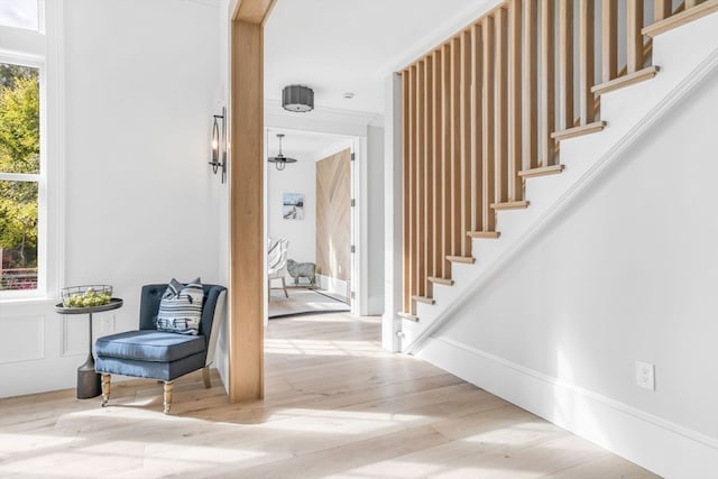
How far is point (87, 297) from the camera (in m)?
2.982
